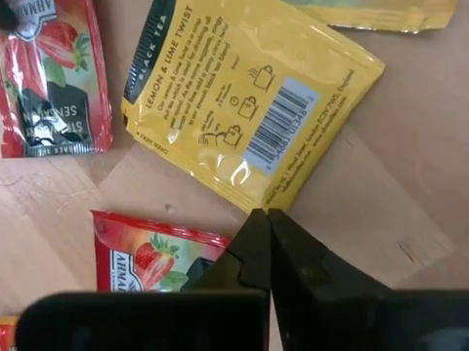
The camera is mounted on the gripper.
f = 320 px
Turn the picture a full 360 degrees. Is the red sachet at (46,58) now to the left or right of the yellow sachet at (250,81)? Left.
If the red sachet at (46,58) and the yellow sachet at (250,81) swapped places, which way would the yellow sachet at (250,81) have to move across the image, right or left? Left.
